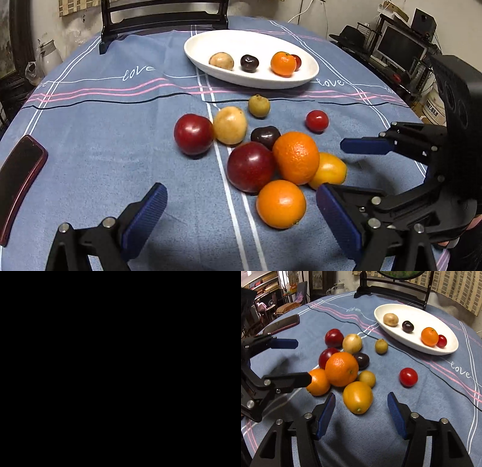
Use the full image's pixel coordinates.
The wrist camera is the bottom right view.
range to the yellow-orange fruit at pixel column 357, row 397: 116 millimeters
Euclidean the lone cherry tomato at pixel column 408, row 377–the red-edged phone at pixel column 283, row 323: 416 millimeters
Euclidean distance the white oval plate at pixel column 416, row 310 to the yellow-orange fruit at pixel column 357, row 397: 367 millimeters
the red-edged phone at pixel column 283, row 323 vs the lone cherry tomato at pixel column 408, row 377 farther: The red-edged phone
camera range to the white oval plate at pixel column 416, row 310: 310 millimeters
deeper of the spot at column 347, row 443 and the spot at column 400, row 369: The spot at column 400, row 369
